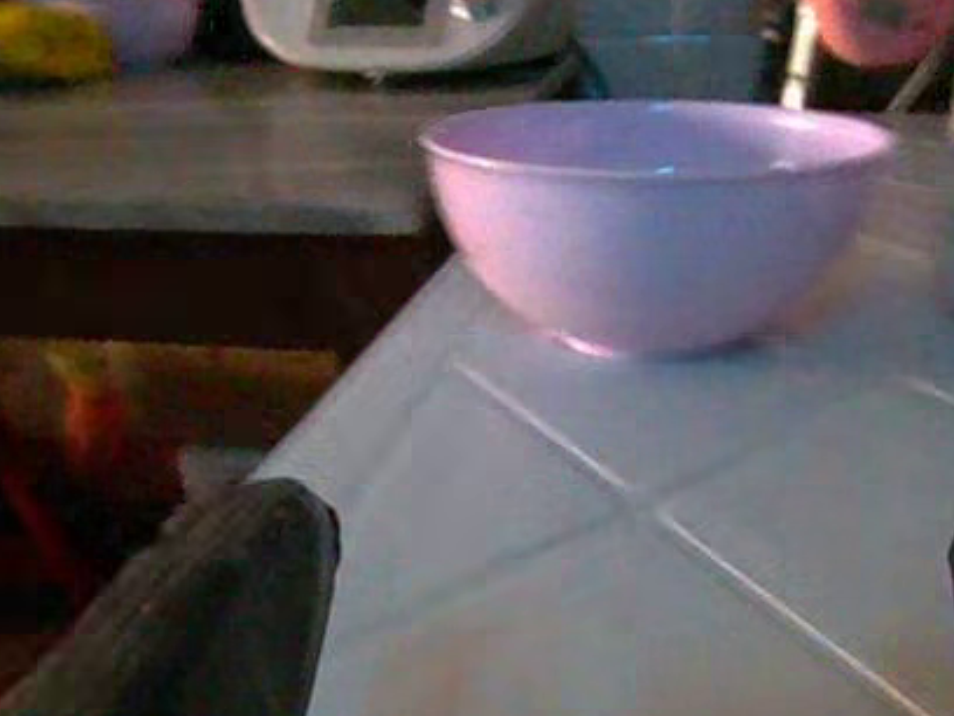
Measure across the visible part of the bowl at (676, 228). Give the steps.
Physical size ≈ 12.3 cm
Edge pixels: (447, 228), (856, 228)
Size in pixels = 856 − 447 = 409 px
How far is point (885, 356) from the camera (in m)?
0.285
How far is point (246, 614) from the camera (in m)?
0.076
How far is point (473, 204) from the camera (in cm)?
27.5
